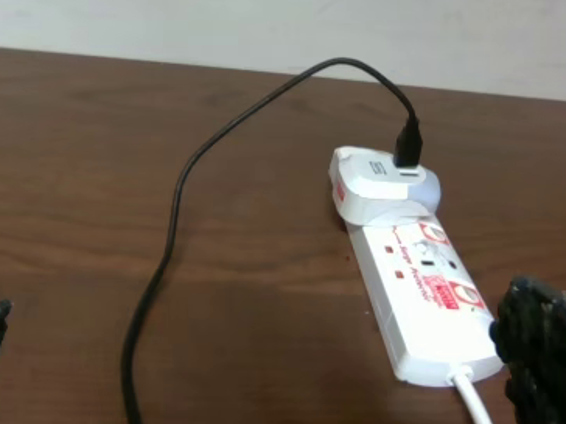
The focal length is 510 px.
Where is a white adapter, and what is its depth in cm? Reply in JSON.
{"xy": [429, 308], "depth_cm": 28.9}
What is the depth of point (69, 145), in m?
0.442
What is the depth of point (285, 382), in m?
0.270
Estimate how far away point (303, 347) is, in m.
0.290
